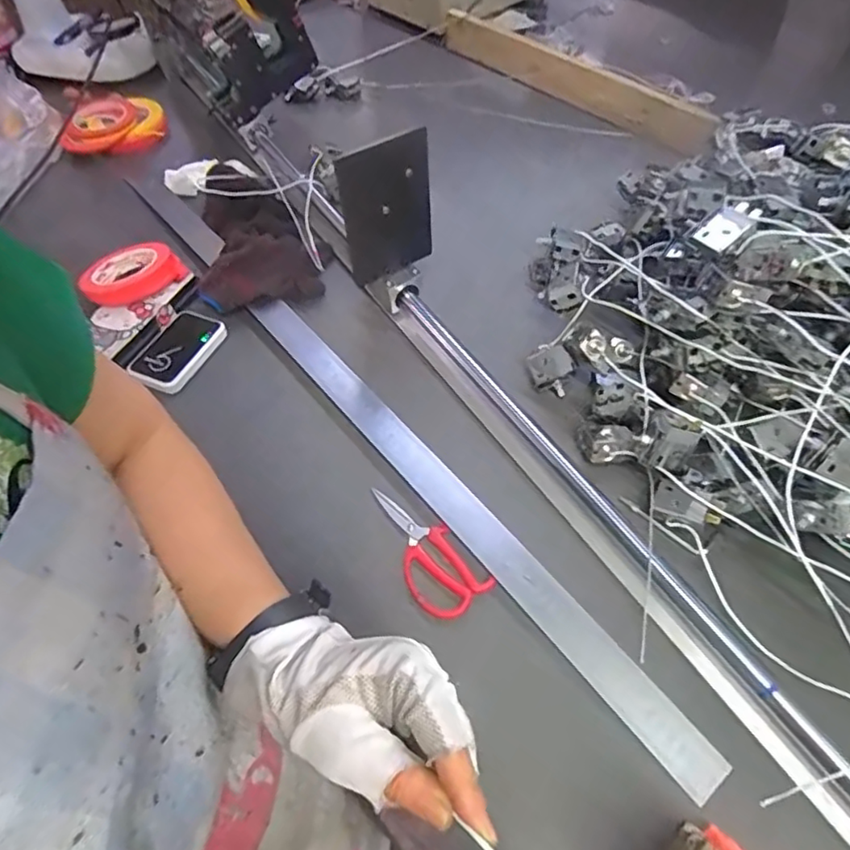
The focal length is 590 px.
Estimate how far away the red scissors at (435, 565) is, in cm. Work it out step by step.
Opposite edges: (371, 490), (472, 600)
Physical size across the view ~ 13.2 cm
Apparent size = sqrt((472 - 371)**2 + (600 - 490)**2) = 149 px
Distance from the camera = focal length * physical size / apparent size = 590 * 13.2 / 149 = 52.3 cm
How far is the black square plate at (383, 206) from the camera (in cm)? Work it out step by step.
Opposite edges: (378, 142), (400, 270)
Physical size across the view ~ 13.4 cm
Apparent size = sqrt((400 - 378)**2 + (270 - 142)**2) = 130 px
Distance from the camera = focal length * physical size / apparent size = 590 * 13.4 / 130 = 60.8 cm
